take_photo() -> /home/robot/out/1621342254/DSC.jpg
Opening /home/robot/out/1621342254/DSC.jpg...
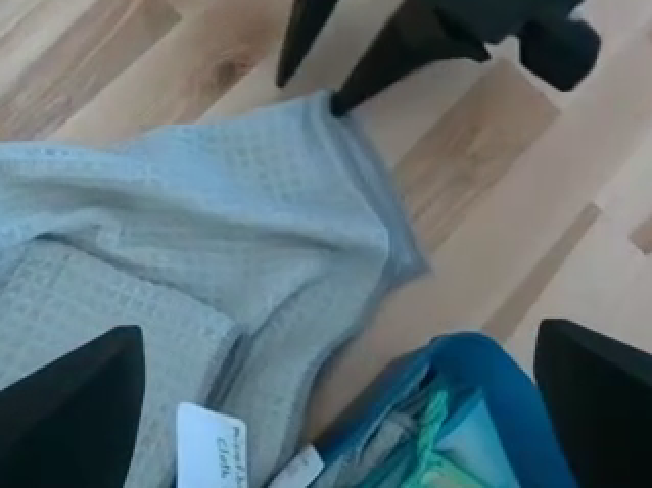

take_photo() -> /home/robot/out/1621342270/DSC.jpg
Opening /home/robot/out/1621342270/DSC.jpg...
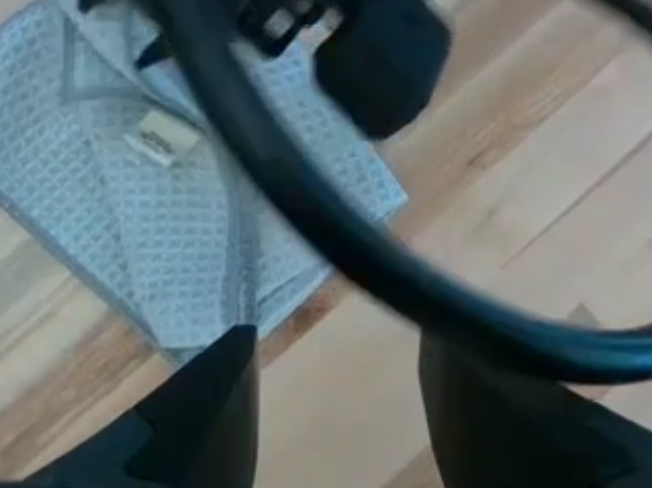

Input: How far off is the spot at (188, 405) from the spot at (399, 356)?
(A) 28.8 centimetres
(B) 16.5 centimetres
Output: A
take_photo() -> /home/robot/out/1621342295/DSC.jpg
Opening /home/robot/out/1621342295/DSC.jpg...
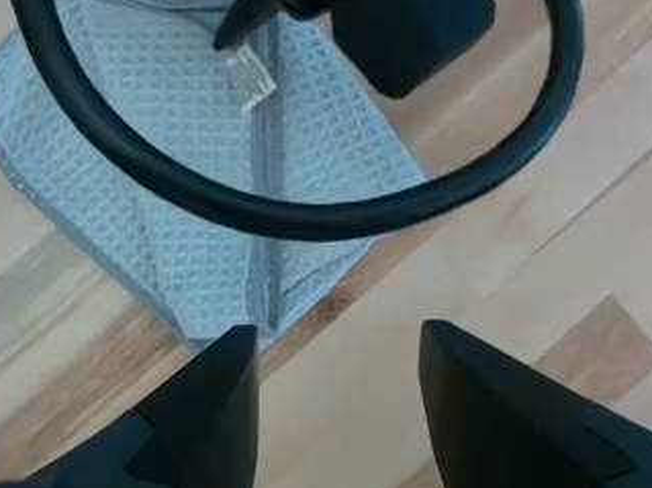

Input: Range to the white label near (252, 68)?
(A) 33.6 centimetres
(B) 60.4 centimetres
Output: A
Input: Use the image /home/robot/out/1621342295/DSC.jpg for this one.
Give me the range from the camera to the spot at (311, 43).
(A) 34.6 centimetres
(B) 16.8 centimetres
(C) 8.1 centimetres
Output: A
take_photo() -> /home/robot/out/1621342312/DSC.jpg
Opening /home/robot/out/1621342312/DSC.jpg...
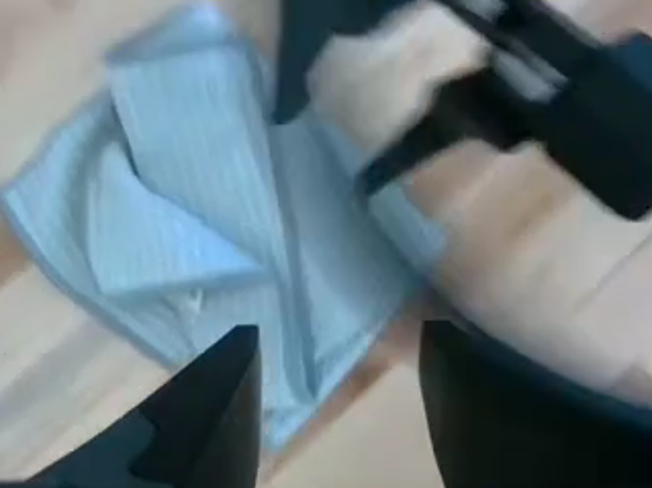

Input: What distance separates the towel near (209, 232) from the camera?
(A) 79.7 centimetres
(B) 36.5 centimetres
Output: B
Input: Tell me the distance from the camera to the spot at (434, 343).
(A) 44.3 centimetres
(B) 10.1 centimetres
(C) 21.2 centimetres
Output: B
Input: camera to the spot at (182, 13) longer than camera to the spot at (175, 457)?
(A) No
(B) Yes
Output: B
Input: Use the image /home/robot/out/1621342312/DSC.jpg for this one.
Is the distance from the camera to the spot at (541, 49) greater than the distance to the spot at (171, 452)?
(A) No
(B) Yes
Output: B
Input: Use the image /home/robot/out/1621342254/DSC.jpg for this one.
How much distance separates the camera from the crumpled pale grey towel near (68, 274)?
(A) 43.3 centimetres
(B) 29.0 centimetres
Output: B
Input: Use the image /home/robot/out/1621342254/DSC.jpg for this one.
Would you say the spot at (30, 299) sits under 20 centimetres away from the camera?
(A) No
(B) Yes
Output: A
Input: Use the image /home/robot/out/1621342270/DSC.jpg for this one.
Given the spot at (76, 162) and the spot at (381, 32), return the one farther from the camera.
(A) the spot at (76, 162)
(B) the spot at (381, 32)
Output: A
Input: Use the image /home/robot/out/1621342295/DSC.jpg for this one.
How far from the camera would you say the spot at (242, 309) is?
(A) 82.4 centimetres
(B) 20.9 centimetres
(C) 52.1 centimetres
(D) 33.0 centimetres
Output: D
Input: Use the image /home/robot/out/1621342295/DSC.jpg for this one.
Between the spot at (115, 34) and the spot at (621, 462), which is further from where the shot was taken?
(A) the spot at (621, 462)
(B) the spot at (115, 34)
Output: B
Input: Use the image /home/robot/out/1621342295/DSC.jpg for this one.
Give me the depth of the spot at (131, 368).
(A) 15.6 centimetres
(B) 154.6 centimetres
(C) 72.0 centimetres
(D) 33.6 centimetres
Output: D
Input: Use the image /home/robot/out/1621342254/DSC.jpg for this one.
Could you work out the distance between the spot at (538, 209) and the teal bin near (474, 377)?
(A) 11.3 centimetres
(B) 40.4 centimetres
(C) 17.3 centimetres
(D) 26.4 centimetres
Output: A
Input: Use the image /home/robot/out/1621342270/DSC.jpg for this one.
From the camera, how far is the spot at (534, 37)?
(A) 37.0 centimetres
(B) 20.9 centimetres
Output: A
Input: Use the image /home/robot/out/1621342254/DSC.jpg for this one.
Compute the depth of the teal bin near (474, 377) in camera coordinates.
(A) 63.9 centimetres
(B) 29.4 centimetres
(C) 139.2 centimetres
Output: B
